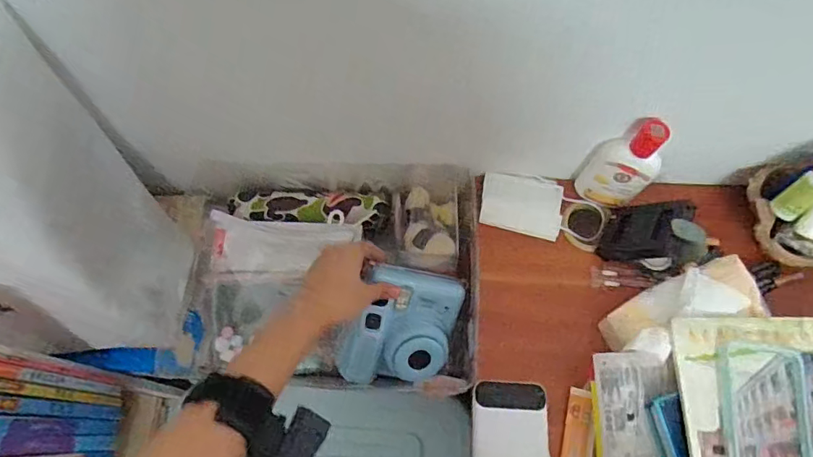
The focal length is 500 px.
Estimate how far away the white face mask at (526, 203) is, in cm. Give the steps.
Endpoints: (481, 202), (561, 212)
True span ≈ 8.6 cm
Apparent span = √((561 - 481)² + (212 - 202)²) = 81 px
Depth = focal length · true span / apparent span = 500 · 8.6 / 81 = 53.1 cm
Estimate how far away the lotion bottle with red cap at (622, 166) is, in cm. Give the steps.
Endpoints: (581, 197), (667, 123)
True span ≈ 11.2 cm
Apparent span = √((667 - 581)² + (197 - 123)²) = 113 px
Depth = focal length · true span / apparent span = 500 · 11.2 / 113 = 49.6 cm
